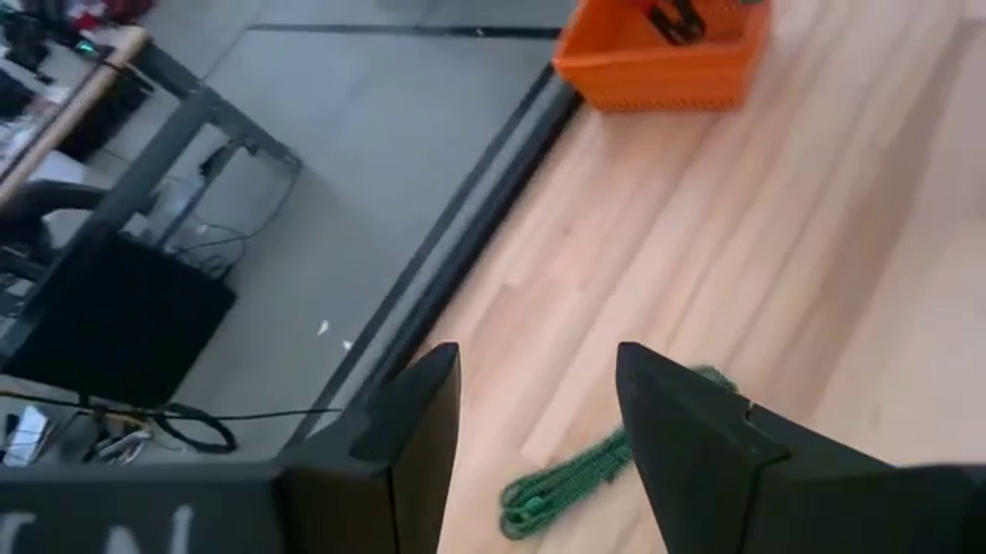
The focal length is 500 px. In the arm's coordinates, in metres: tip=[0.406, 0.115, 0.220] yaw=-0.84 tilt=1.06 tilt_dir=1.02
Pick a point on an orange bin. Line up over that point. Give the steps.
Orange bin: at (632, 71)
Going straight down, the gripper lands at: (706, 535)
Offset right in the picture ~ 0.034 m (measured parallel to the ground, though from here the point appears left of the landing spot)
Offset up in the picture ~ 0.311 m
Picture right, in the arm's axes = (cos(yaw), sin(yaw)) = (cos(-0.84), sin(-0.84)) = (0.667, -0.745)
Picture up, in the arm's axes = (-sin(yaw), cos(yaw)) = (0.745, 0.667)
Move = offset right * picture right + offset up * picture up = 0.034 * (0.667, -0.745) + 0.311 * (0.745, 0.667) = (0.254, 0.182) m
Goal = tip + move = (0.406, 0.115) + (0.254, 0.182) = (0.660, 0.297) m
Distance to move = sqrt(0.254**2 + 0.182**2) = 0.312 m
Lined up to begin with (within 0.02 m)? 0.312 >= 0.02, so no
